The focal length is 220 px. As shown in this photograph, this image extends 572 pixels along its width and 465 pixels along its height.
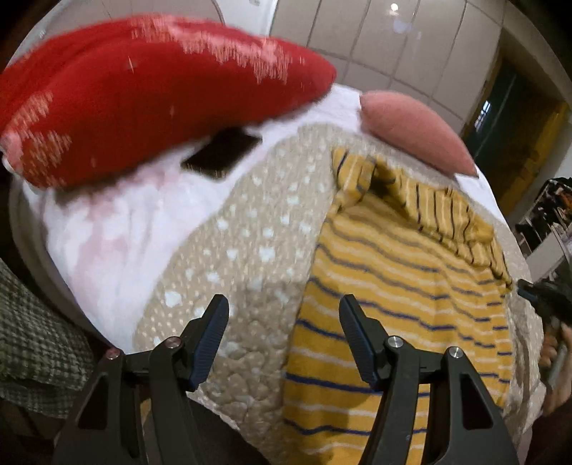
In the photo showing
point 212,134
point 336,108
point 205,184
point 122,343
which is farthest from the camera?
point 336,108

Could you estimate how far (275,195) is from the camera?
0.282m

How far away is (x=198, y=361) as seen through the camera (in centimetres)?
6.8

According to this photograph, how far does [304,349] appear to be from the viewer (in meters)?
0.152

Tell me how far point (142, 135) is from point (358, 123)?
0.617 metres

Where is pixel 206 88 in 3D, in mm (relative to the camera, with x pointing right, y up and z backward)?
(-117, 226, -257)

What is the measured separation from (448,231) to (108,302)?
0.472 meters

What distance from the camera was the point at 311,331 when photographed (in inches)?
6.40

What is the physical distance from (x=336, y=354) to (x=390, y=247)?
0.166m

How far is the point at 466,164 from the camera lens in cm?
45.6

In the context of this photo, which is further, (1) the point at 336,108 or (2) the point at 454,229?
(1) the point at 336,108

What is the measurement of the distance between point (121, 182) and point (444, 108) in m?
2.440

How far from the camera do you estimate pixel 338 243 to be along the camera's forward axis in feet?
0.795

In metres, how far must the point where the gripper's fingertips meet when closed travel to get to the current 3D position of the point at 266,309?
0.056

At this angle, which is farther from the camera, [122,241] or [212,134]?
[212,134]

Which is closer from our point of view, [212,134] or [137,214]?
[137,214]

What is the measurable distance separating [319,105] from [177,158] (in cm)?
55.6

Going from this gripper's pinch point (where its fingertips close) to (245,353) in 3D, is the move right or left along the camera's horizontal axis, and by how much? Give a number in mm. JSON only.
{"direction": "left", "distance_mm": 31}

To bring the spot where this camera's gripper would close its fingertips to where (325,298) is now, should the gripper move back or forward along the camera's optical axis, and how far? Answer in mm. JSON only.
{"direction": "forward", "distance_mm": 57}

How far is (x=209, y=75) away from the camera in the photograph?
9.63 inches

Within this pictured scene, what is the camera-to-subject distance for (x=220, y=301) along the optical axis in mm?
109

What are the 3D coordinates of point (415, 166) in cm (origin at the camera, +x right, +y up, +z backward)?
(36.5, 20.5, -50.7)

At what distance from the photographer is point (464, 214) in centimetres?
30.5

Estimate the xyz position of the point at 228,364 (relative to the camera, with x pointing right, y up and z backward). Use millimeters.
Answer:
(-44, -97, -147)

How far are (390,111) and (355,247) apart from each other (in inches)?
18.27

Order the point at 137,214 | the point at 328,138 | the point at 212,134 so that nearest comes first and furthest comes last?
the point at 137,214 → the point at 212,134 → the point at 328,138

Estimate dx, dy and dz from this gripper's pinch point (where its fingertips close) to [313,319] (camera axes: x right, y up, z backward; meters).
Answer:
(0.024, -0.030, -0.040)
